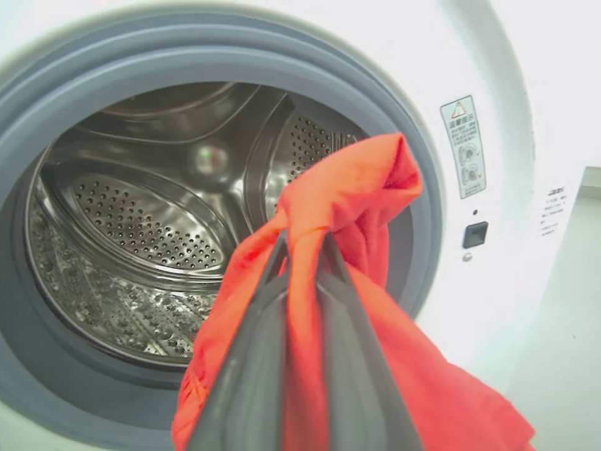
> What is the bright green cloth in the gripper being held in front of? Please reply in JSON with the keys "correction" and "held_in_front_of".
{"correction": "The cloth is red-orange, not green", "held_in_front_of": "the open door of a front-loading washing machine"}
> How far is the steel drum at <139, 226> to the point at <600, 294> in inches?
approx. 45.9 inches
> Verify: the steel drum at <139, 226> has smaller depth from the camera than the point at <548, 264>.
no
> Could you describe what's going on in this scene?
A gripper with dark grey jaws is holding a bright red-orange cloth in front of an open front-loading washing machine. The machine has a white body, a grey rubber seal around the opening and a shiny metal drum inside. A label with a warning triangle is stuck to the white front, to the right of the opening.
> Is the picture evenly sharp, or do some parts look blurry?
It isn't evenly sharp: the gripper's jaws close to the camera look soft and blurry, while the drum behind them is clearer.
